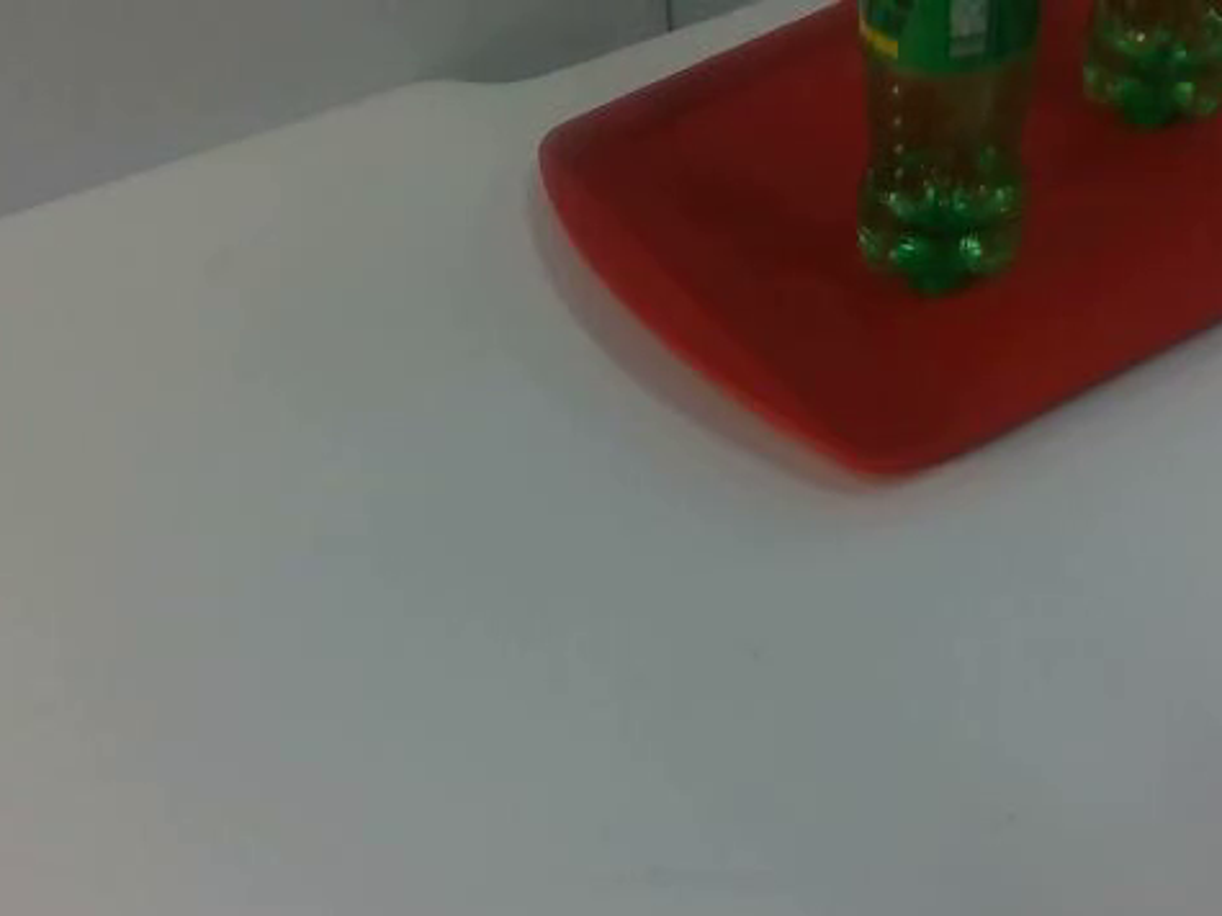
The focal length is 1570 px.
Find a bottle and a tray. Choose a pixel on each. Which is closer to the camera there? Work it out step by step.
Bottle: pixel (950, 63), depth ≈ 52.5 cm
Tray: pixel (703, 191), depth ≈ 66.0 cm
Comparison: 52.5 < 66.0
Closer to the camera: bottle
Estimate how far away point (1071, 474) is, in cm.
54.2
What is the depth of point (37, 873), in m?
0.483
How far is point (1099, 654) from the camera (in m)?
0.492
